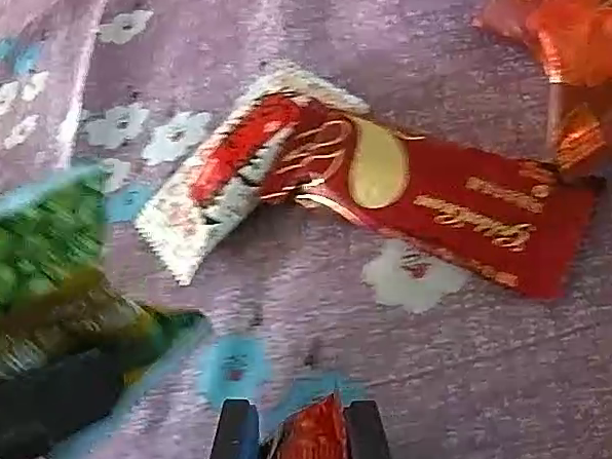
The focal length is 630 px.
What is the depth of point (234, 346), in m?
0.159
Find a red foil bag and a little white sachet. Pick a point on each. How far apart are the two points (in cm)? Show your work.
Red foil bag: at (491, 215), depth ≈ 13.7 cm
Little white sachet: at (200, 205), depth ≈ 17.8 cm
Difference in the image plane ≈ 7.1 cm
Depth difference = 17.8 − 13.7 = 4.1 cm
Total distance = √(difference in the image plane² + depth difference²) = √(7.1² + 4.1²) = 8.2 cm
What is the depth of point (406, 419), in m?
0.130
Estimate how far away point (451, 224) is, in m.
0.141
